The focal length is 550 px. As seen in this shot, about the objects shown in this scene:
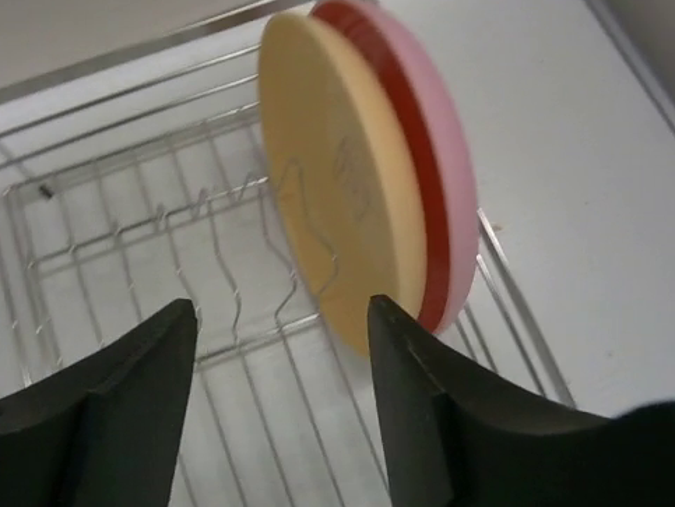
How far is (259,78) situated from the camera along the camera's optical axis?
34.0 cm

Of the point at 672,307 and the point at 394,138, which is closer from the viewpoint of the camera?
the point at 394,138

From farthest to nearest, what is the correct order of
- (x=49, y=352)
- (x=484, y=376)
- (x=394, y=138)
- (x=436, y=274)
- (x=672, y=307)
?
1. (x=672, y=307)
2. (x=49, y=352)
3. (x=436, y=274)
4. (x=394, y=138)
5. (x=484, y=376)

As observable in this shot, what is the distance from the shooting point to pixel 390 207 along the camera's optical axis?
0.228 meters

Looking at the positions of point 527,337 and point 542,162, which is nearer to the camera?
point 527,337

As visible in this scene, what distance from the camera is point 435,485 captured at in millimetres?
71

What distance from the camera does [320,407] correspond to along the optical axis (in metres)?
0.393

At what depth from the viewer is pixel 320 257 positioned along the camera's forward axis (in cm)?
36.6

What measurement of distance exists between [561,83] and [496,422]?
18.22 inches

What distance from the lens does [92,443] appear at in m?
0.073

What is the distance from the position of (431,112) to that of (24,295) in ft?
1.094

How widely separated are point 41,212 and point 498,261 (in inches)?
13.94

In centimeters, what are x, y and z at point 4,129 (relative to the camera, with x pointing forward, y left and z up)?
(42.8, 27.1, 10.1)

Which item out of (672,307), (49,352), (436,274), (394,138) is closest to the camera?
(394,138)

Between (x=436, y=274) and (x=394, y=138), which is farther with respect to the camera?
(x=436, y=274)

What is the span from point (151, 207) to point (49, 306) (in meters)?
0.105

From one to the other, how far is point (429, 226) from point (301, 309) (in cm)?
18.7

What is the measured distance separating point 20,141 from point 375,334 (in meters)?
0.415

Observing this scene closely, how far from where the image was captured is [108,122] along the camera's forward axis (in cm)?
43.5

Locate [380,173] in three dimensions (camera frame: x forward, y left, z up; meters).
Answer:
(0.225, -0.017, 0.032)

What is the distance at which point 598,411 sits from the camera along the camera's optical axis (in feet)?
1.321

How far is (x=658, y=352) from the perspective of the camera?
0.415 m

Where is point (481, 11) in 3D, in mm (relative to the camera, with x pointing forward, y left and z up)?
(480, -124, 210)
